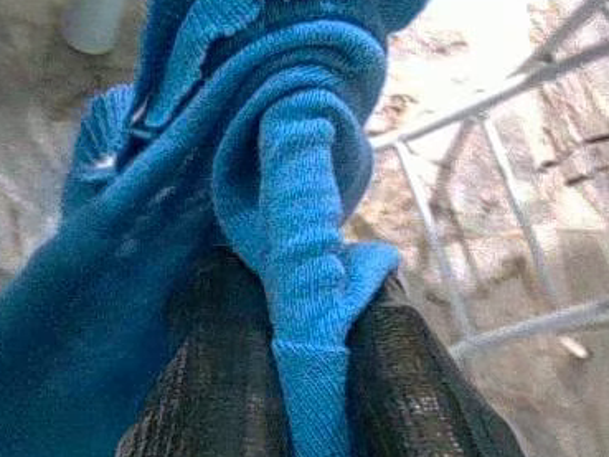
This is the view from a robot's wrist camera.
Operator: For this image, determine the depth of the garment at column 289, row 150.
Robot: The garment at column 289, row 150 sits about 7.7 centimetres away.
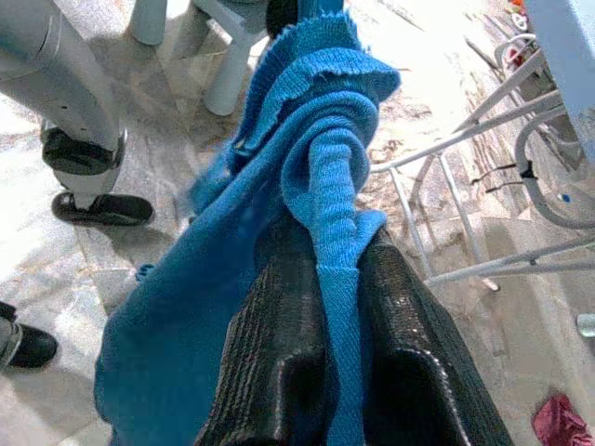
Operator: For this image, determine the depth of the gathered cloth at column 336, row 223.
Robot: The gathered cloth at column 336, row 223 sits about 7.2 centimetres away.
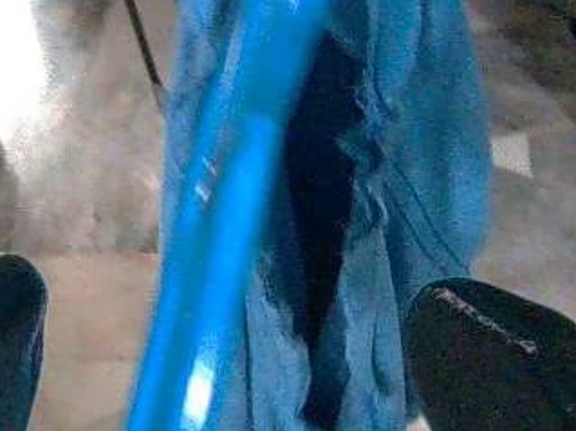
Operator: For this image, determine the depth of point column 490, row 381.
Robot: Point column 490, row 381 sits about 8.3 centimetres away.
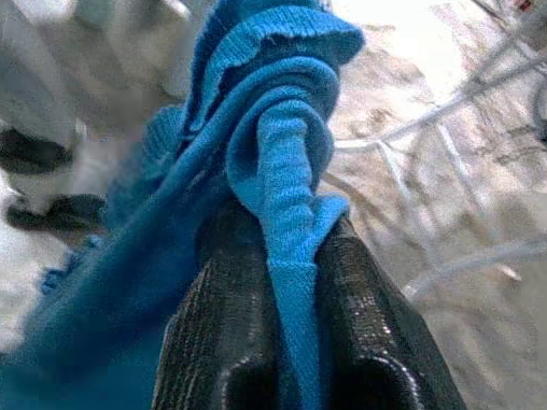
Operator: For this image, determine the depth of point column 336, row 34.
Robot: Point column 336, row 34 sits about 8.6 centimetres away.
